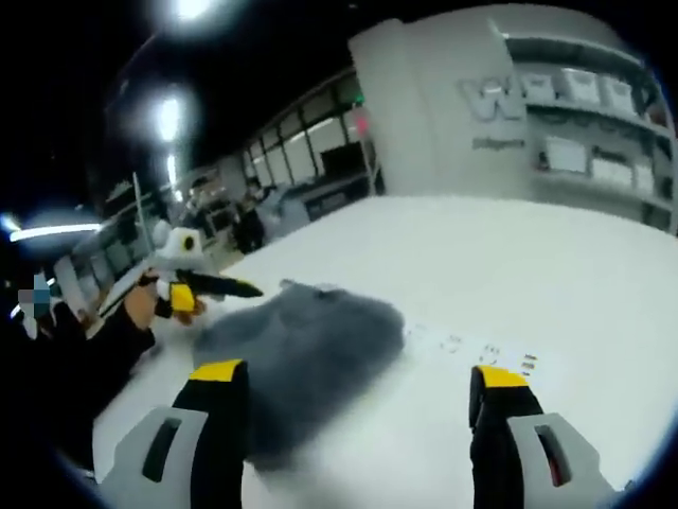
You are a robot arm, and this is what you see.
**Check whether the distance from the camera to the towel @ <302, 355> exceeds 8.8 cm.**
yes

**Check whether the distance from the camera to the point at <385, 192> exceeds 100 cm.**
yes

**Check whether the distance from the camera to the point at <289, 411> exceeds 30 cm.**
no

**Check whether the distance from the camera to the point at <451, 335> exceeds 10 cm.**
yes

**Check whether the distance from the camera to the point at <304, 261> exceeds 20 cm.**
yes

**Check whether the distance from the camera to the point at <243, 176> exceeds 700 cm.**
no

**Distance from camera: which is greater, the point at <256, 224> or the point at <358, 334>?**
Farther: the point at <256, 224>

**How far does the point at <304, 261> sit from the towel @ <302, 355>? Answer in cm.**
34.4 cm or so.

